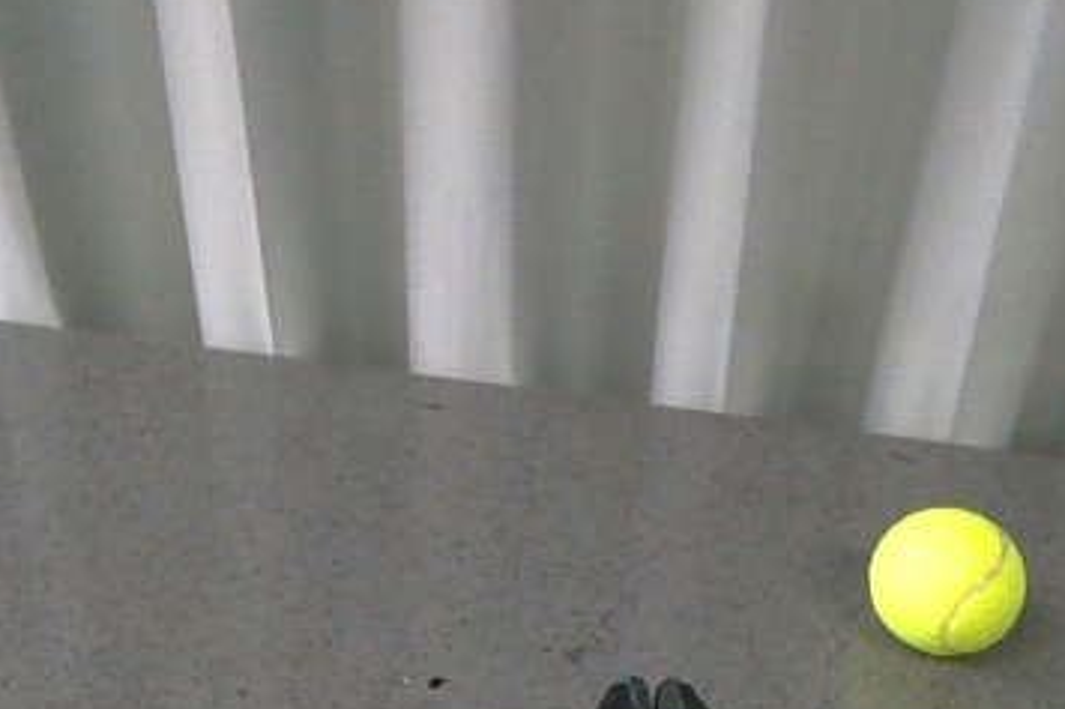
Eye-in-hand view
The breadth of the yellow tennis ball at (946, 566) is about sixty-six millimetres.
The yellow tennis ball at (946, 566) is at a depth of five hundred eighteen millimetres.
